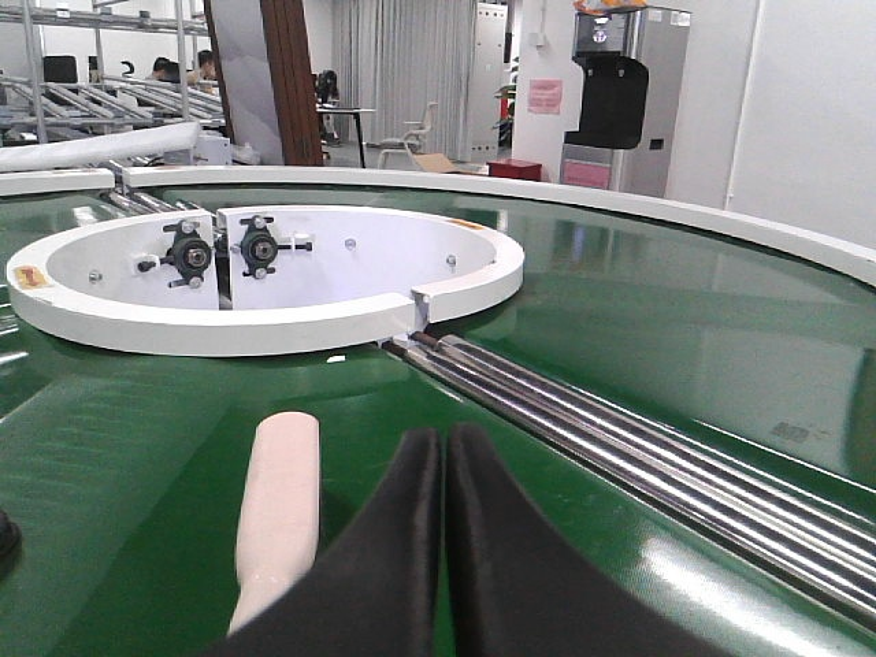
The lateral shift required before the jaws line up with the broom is 77 millimetres left.
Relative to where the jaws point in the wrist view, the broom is 138 millimetres down.
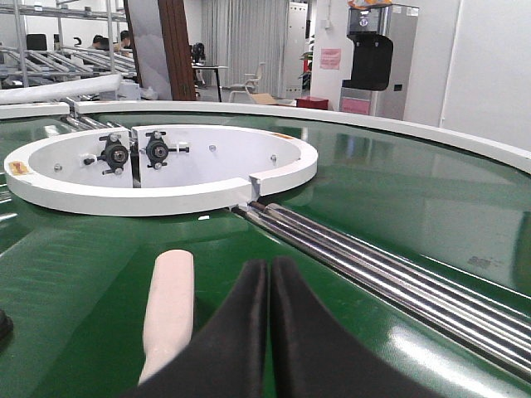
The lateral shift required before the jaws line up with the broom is 75 millimetres left.
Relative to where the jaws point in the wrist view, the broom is 138 millimetres down.
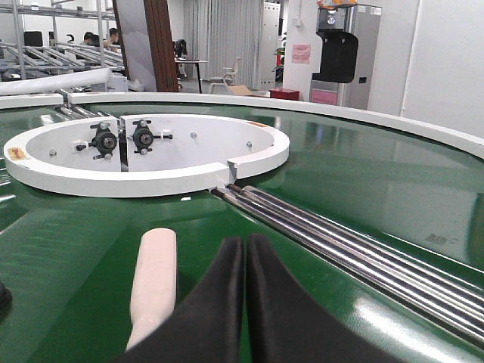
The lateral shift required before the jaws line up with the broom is 74 millimetres left.
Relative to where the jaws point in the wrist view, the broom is 137 millimetres down.
